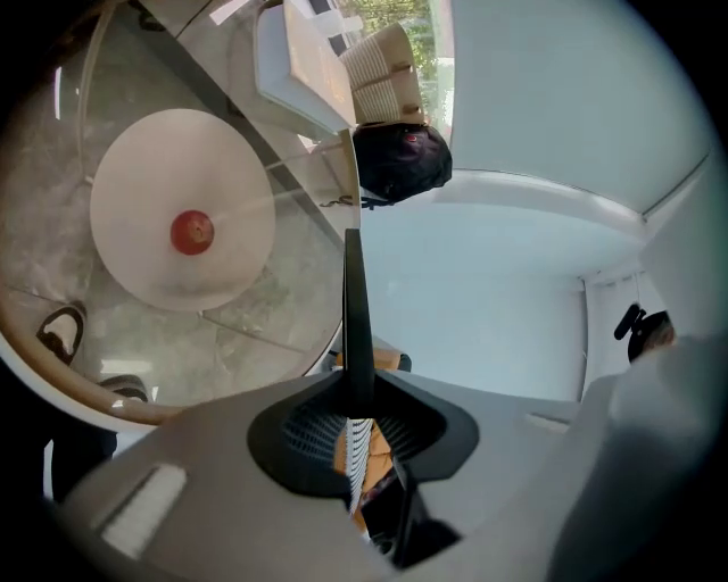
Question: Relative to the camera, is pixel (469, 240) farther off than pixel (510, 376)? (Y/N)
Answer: N

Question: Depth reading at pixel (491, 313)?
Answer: The depth is 1.39 m.

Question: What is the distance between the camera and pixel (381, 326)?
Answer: It's roughly 1.69 m from the lens.

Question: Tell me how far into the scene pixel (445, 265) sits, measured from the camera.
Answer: The camera is 1.37 m from pixel (445, 265).

